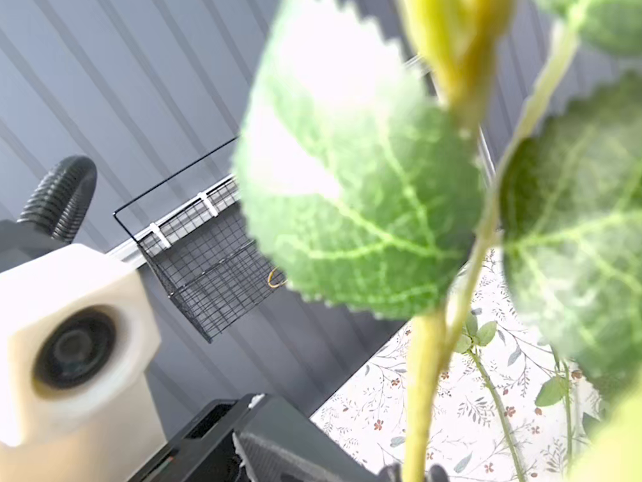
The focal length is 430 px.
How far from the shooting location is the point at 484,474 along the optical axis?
20.07 inches

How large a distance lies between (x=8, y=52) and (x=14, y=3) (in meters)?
0.051

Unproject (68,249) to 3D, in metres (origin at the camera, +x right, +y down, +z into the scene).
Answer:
(-0.060, 0.002, 0.123)

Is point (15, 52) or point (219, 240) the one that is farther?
point (219, 240)

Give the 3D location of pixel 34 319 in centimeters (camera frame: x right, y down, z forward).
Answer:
(-5.8, 1.6, 10.6)

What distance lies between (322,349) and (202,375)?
0.203m

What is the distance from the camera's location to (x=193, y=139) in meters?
0.667

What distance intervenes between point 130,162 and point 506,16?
65.0 centimetres

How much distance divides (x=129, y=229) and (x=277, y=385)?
0.340 metres

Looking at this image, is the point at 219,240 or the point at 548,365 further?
the point at 219,240

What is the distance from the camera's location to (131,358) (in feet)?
0.425

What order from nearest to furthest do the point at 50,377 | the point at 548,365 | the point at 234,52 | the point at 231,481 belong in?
the point at 50,377, the point at 231,481, the point at 548,365, the point at 234,52

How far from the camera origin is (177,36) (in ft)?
2.089

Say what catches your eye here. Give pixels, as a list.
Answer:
- rose stem (421, 396)

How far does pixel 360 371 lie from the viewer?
0.784 metres

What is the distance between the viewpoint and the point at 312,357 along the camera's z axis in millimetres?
812

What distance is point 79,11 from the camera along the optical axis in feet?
1.944

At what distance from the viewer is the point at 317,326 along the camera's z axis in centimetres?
80.5
